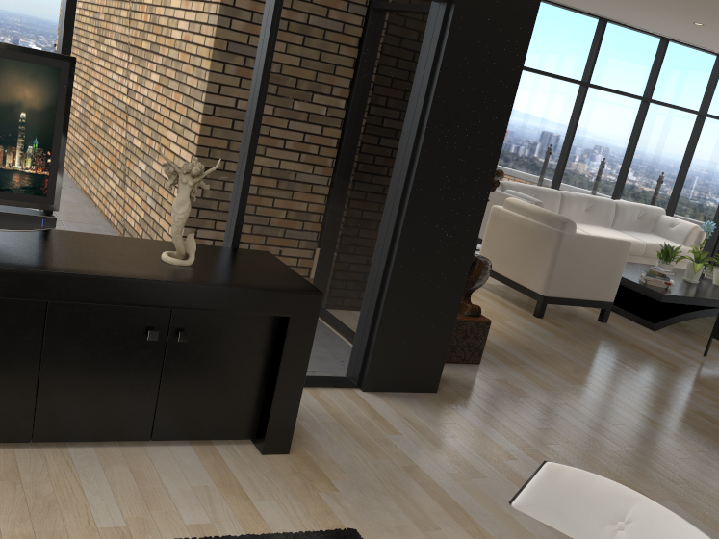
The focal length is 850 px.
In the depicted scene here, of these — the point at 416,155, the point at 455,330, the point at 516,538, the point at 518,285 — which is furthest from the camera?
the point at 518,285

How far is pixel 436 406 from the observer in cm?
459

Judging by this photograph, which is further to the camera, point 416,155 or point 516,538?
point 416,155

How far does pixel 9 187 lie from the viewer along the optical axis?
309 cm

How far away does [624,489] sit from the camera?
2373 millimetres

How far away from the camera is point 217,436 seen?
353cm

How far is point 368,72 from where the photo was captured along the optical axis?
415cm

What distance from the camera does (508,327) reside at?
6.63 meters

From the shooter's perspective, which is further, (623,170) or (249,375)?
(623,170)

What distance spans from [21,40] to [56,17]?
165 millimetres

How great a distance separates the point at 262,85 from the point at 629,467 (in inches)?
104

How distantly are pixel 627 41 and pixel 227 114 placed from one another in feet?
23.9

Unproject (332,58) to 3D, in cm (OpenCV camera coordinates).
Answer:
(-13, -98, 404)

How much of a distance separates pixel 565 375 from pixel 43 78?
3.91 meters

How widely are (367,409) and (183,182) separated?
1.62 meters

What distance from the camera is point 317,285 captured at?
4.36 meters

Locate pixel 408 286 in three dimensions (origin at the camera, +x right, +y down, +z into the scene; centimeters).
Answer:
(26, 9, 450)

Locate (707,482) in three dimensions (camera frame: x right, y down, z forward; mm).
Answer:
(1813, 1109, 4387)

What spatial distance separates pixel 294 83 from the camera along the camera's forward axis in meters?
3.99

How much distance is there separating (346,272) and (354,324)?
304 millimetres

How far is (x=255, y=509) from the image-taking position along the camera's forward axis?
3114mm

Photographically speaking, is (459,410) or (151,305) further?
(459,410)

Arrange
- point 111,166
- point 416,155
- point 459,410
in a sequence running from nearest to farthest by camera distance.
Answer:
point 111,166, point 416,155, point 459,410
